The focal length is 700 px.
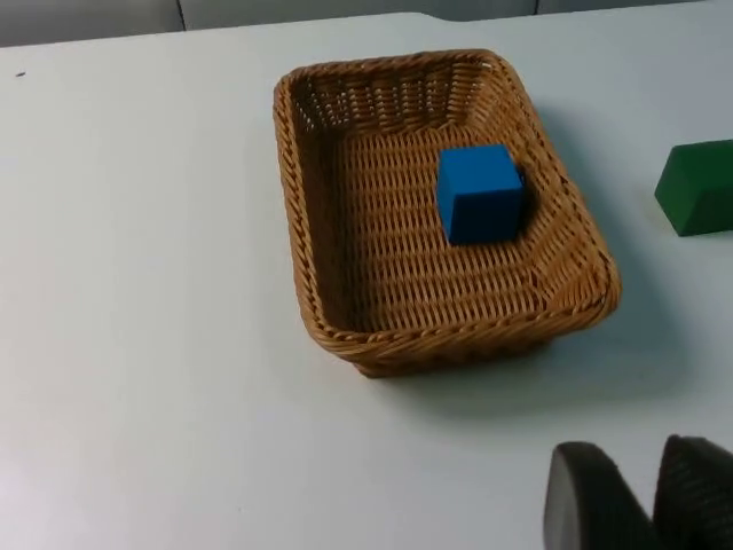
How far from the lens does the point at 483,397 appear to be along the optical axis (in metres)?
0.460

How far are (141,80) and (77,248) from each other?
0.728 ft

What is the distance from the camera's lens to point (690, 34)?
2.378 ft

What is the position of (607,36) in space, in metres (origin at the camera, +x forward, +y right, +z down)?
(0.726, 0.243, -0.258)

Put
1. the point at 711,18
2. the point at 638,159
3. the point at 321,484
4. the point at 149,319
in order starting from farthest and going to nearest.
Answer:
1. the point at 711,18
2. the point at 638,159
3. the point at 149,319
4. the point at 321,484

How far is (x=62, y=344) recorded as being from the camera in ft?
1.618

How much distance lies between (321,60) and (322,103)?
13.1 cm

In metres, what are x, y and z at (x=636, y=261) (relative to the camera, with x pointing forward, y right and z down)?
(0.531, 0.200, -0.020)

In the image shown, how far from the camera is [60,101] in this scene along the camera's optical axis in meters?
0.674

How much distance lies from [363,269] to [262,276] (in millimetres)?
77

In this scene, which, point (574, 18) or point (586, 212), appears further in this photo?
point (574, 18)

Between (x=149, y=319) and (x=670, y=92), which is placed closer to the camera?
(x=149, y=319)

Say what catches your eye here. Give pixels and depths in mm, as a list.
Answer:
- blue cube (480, 193): 491 mm

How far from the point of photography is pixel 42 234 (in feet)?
1.841

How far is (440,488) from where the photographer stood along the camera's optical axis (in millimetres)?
421

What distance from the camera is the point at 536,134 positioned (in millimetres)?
528

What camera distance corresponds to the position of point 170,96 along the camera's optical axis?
67.4 cm

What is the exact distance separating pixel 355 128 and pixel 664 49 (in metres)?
0.335
